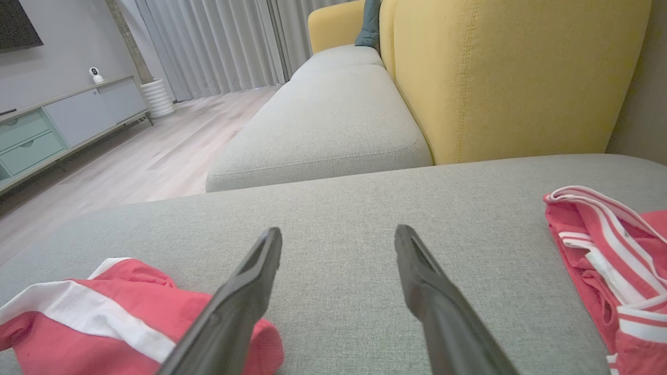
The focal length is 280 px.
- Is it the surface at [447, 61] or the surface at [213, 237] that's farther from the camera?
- the surface at [447, 61]
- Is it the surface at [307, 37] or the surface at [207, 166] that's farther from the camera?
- the surface at [307, 37]
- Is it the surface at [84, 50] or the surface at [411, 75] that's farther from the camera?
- the surface at [84, 50]
